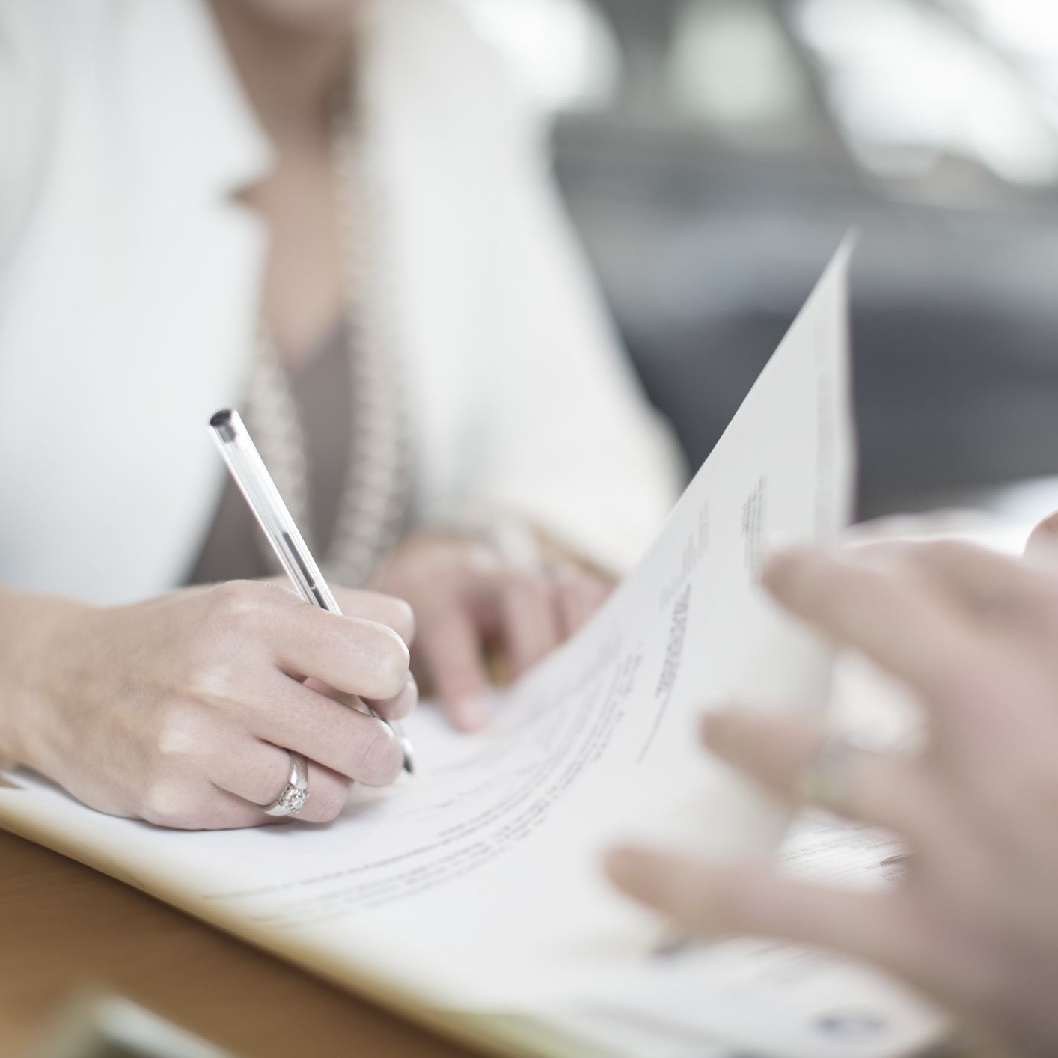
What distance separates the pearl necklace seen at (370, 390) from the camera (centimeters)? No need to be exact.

90 centimetres

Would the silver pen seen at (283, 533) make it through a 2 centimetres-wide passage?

yes

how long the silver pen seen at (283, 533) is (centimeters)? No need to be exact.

12 centimetres

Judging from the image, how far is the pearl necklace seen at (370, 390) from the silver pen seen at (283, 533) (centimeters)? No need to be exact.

45 centimetres

